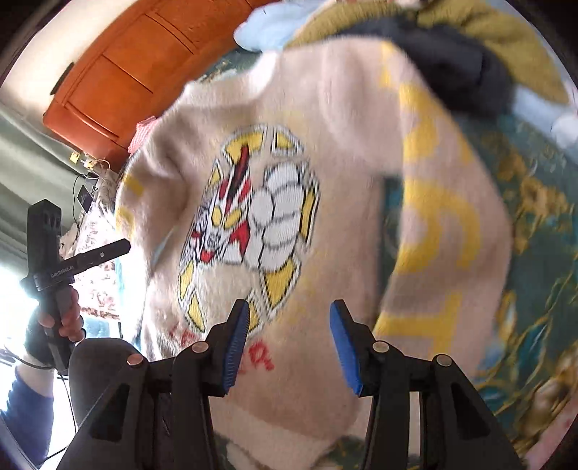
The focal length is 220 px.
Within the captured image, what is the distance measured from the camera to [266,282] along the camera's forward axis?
19.6cm

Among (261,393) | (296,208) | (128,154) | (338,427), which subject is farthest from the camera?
(128,154)

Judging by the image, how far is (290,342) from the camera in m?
0.163

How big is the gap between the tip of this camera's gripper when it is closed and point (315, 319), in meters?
0.041

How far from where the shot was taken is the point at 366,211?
0.173 meters

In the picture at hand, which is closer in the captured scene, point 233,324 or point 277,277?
point 233,324

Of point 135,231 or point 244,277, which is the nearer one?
point 244,277

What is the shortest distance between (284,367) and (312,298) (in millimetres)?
61

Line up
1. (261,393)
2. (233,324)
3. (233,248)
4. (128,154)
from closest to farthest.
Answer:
(233,324) → (261,393) → (233,248) → (128,154)

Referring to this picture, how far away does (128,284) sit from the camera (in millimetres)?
363

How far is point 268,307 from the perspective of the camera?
0.606 feet

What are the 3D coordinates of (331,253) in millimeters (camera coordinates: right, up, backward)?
(34, -4, -174)

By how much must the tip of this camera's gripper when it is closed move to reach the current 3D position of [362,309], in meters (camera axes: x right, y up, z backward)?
(0.054, -0.008, -0.025)

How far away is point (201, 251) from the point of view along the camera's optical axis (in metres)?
0.261

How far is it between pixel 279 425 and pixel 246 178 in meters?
0.267

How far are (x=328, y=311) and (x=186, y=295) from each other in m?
0.177

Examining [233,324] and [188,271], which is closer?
[233,324]

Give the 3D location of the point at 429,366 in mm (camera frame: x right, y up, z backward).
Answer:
(54, -45, -63)

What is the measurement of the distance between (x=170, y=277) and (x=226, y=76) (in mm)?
672

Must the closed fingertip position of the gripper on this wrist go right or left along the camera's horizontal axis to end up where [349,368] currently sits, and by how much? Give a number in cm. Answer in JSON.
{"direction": "right", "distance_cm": 2.2}

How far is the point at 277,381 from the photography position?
0.159m

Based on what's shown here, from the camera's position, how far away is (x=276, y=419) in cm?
15.1

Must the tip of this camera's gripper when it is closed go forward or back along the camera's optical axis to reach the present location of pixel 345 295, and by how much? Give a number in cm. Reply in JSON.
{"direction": "forward", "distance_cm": 3.0}

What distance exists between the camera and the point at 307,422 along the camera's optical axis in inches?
5.56

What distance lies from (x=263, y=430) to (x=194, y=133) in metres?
0.389

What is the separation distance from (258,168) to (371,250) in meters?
0.163

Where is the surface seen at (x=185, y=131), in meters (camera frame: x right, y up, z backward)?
(-0.159, 0.182, -0.282)
